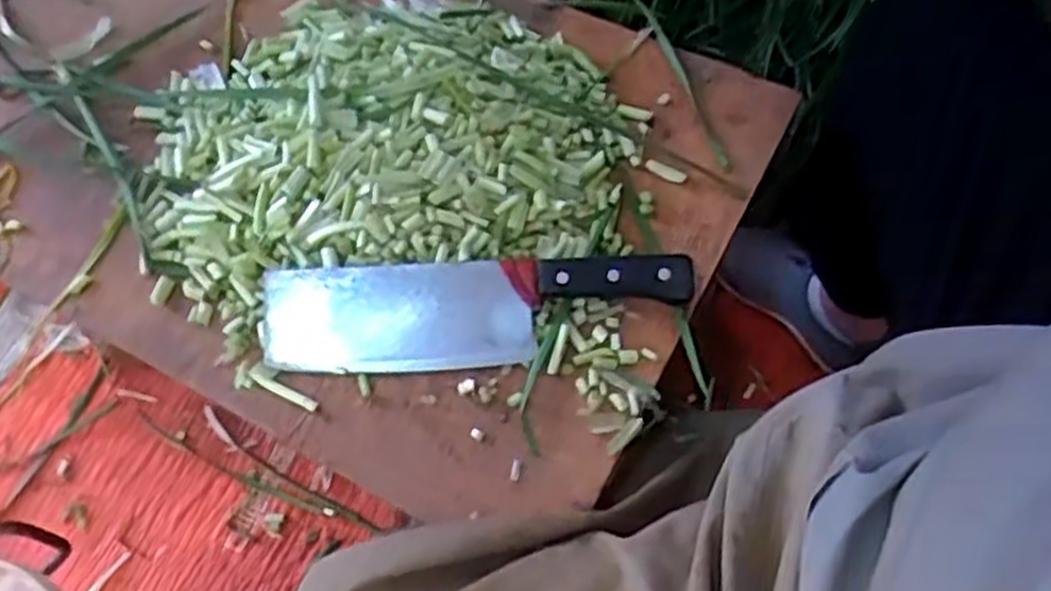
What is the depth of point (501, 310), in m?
0.538
